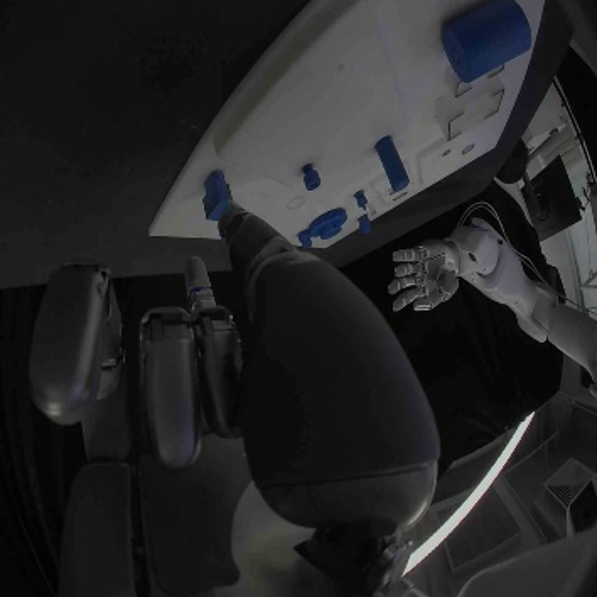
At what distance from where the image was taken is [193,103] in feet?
0.348

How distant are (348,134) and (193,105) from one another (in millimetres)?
115

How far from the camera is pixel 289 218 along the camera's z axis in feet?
0.944

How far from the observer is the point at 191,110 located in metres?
0.110

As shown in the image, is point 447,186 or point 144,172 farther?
point 447,186

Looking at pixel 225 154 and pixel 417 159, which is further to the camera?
pixel 417 159

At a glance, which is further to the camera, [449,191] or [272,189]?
[449,191]

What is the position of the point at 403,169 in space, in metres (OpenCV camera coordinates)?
(0.090, -0.083, 0.171)

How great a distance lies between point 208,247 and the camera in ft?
0.927

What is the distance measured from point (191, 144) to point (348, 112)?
0.363 ft

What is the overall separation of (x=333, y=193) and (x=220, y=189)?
0.156 m

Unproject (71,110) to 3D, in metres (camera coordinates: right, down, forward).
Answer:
(-0.113, -0.081, 0.063)

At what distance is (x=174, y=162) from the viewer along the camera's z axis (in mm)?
139

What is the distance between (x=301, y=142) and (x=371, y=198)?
0.214m

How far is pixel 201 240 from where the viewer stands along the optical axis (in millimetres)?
261

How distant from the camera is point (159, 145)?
4.70 inches

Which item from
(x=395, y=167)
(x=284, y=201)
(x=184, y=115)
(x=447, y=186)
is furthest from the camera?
(x=447, y=186)

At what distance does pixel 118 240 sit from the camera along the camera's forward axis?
179 millimetres

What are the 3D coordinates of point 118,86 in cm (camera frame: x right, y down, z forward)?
(-8.6, -8.8, 7.2)

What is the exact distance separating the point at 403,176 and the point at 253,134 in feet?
0.401

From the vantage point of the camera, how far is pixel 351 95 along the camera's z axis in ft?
0.408

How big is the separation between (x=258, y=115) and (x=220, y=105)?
27 mm

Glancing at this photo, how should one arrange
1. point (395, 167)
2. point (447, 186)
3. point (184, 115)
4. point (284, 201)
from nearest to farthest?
point (184, 115), point (395, 167), point (284, 201), point (447, 186)
